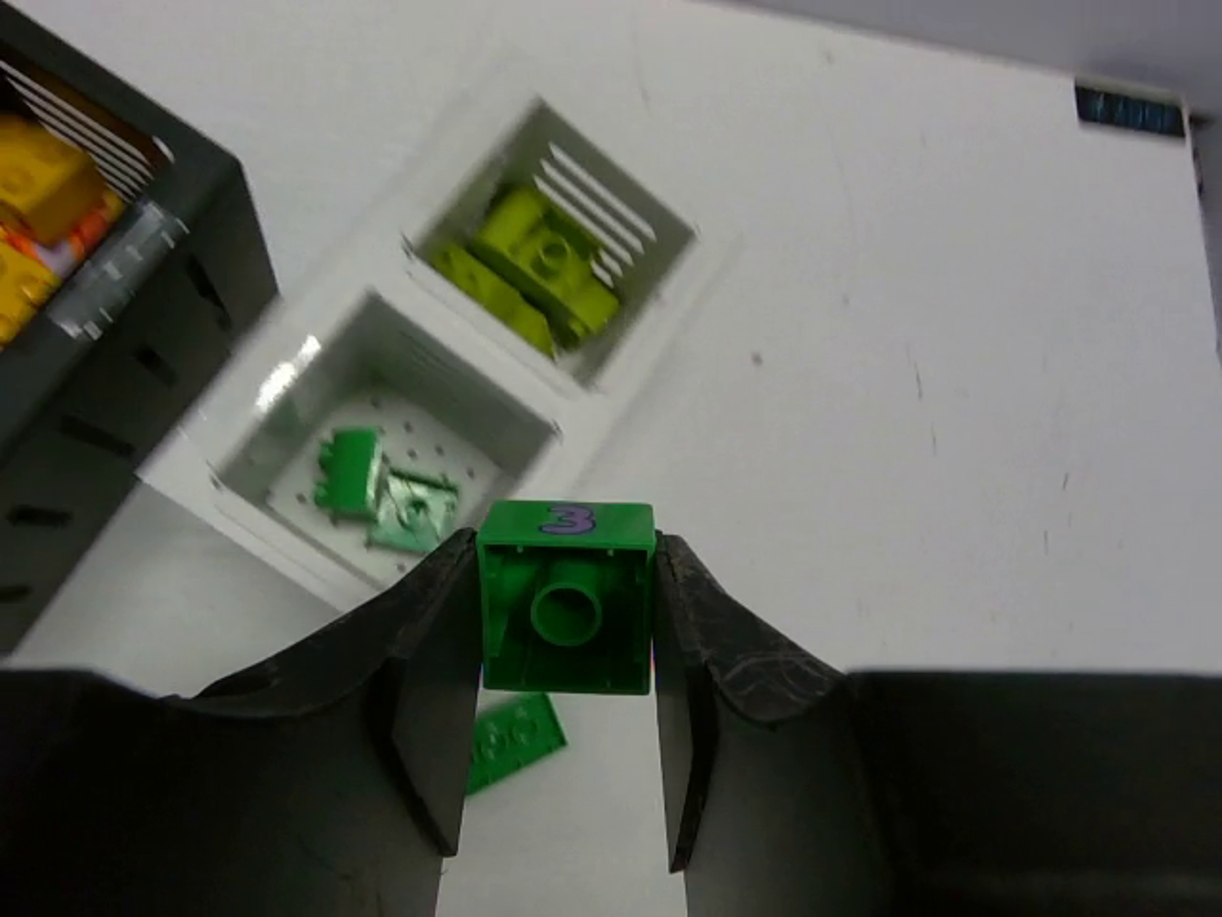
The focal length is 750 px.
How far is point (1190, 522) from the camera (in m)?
0.515
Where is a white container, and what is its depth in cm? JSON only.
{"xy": [468, 400], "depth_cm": 28.4}
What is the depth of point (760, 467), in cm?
41.7
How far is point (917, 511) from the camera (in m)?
0.445
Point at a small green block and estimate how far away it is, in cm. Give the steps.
Position in the image: (566, 568)
Endpoints: (560, 689), (568, 502)
Size in pixels = sqrt((568 - 560)**2 + (689 - 502)**2) = 187 px
Real size ~ 3.5 cm
Depth = focal length * real size / size in pixels = 750 * 3.5 / 187 = 14.0 cm
